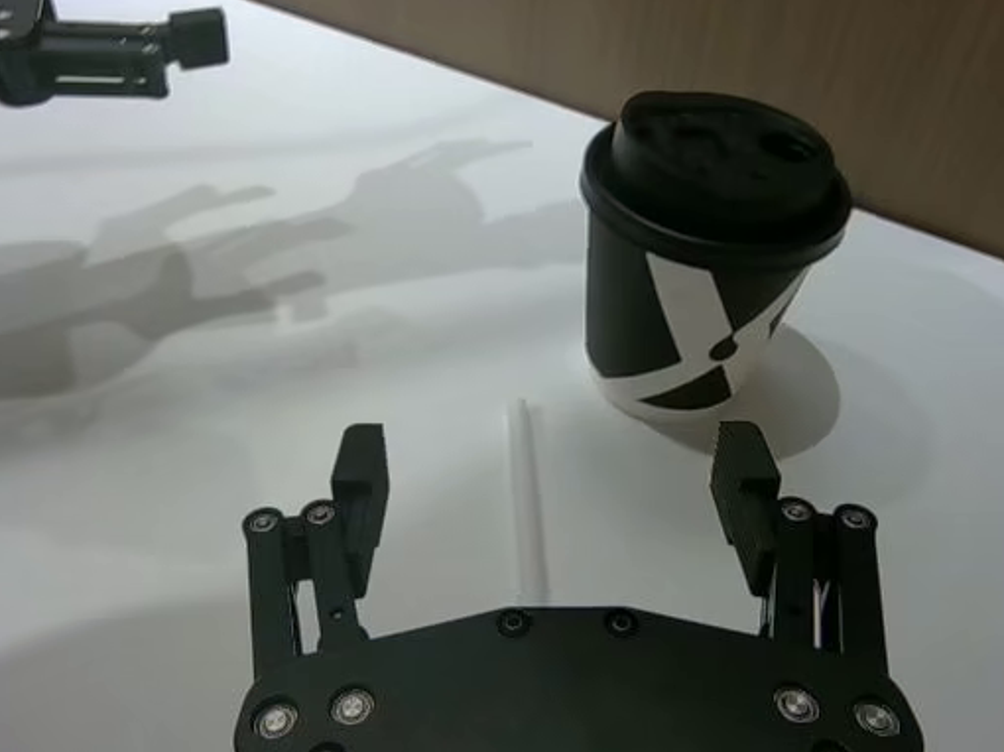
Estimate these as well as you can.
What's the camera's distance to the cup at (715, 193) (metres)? 0.235 metres
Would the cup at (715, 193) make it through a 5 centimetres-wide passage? nope
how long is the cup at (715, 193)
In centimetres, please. 11.7 centimetres
